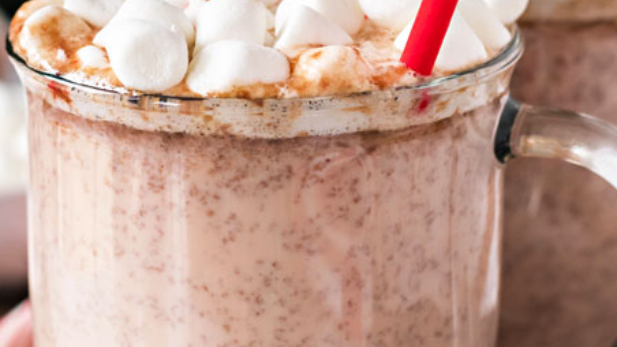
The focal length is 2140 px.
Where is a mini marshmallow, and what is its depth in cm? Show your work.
Location: (235, 67)
Opposite edges: (187, 74), (287, 60)
Apparent span = √((287 − 187)² + (74 − 60)²) = 101 px
True span ≈ 1.7 cm
Depth = focal length × true span / apparent span = 2140 × 1.7 / 101 = 36.0 cm
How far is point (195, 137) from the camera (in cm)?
36.9
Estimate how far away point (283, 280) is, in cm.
37.4
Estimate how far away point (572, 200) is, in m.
0.453
